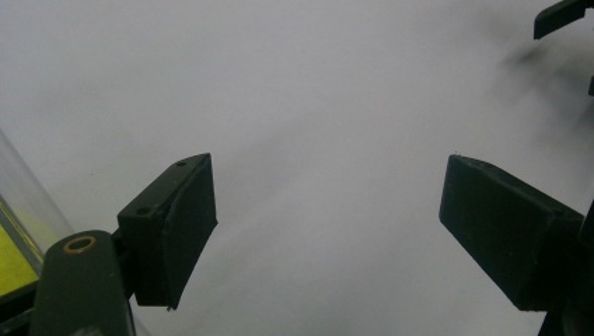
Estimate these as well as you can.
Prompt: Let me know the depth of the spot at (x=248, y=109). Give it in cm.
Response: Depth: 19.9 centimeters.

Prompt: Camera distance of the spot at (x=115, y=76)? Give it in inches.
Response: Approximately 7.2 inches.

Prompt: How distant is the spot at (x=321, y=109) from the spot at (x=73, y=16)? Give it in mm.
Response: Looks like 169 millimeters.

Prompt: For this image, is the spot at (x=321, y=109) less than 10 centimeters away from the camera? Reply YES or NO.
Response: NO

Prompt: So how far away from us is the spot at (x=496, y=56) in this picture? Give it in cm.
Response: Depth: 30.0 centimeters.

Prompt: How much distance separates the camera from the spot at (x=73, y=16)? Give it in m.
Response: The camera is 0.189 meters from the spot at (x=73, y=16).

